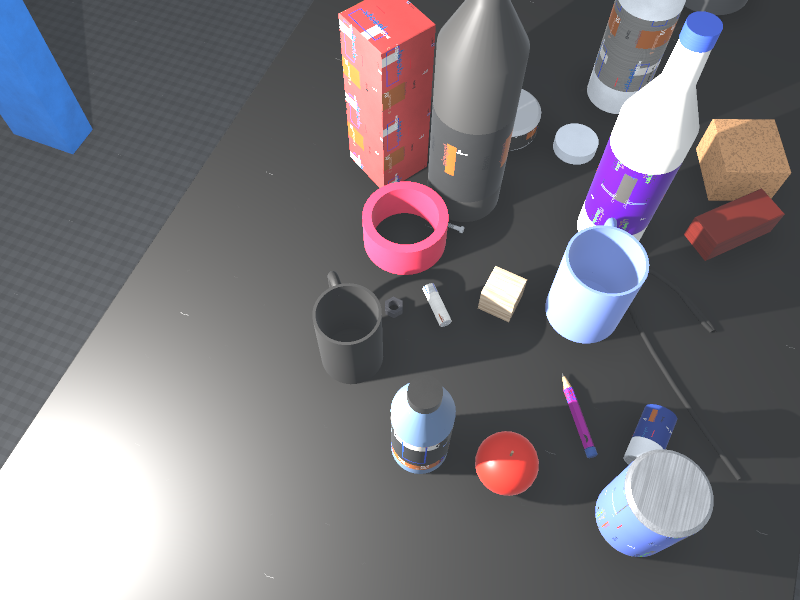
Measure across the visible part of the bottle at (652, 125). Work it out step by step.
True span: about 7.2 cm
Endpoints: (620, 112), (693, 141)
Apparent span = sqrt((693 - 620)^2 + (141 - 112)^2) = 79 px
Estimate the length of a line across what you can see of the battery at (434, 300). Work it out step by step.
True span: about 5.2 cm
Endpoints: (427, 284), (446, 325)
Apparent span = sqrt((446 - 427)^2 + (325 - 284)^2) = 45 px
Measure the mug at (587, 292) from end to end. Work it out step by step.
True span: about 13.0 cm
Endpoints: (562, 334), (625, 231)
Apparent span = sqrt((625 - 562)^2 + (334 - 231)^2) = 121 px
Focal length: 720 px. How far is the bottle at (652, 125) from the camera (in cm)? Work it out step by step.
Distance = focal length * true span / apparent span = 720 * 7.2 / 79 = 65.6 cm
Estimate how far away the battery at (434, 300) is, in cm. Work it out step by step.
Distance = focal length * true span / apparent span = 720 * 5.2 / 45 = 83.2 cm
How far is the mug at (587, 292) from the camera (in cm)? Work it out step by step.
Distance = focal length * true span / apparent span = 720 * 13.0 / 121 = 77.4 cm
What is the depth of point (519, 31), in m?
0.653
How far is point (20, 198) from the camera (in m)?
1.699
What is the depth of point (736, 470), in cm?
71.7
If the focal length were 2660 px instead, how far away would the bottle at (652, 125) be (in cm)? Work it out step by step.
Distance = focal length * true span / apparent span = 2660 * 7.2 / 79 = 242.4 cm
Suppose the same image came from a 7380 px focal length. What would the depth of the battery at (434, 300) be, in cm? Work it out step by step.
Distance = focal length * true span / apparent span = 7380 * 5.2 / 45 = 852.8 cm
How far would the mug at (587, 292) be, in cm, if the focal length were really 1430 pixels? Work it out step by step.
Distance = focal length * true span / apparent span = 1430 * 13.0 / 121 = 153.6 cm
